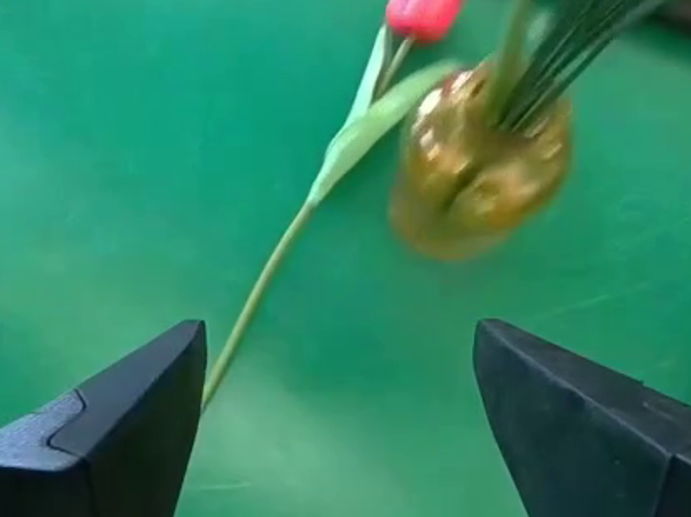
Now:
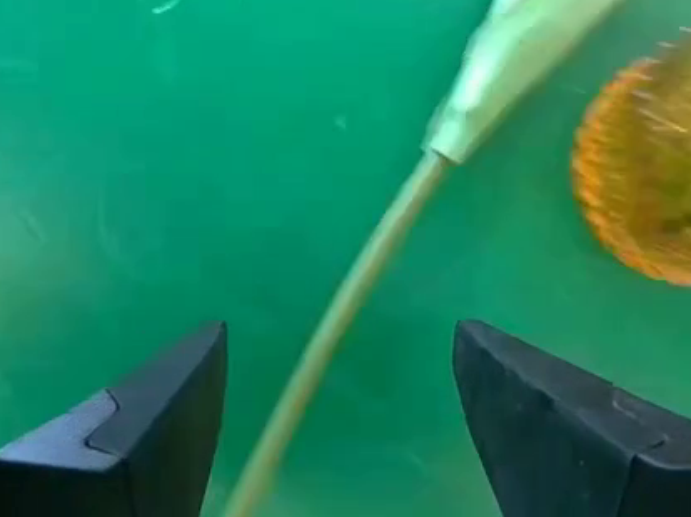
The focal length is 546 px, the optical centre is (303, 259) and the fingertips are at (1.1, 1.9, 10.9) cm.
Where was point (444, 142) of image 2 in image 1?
[311, 196]
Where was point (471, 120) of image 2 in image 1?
[322, 185]
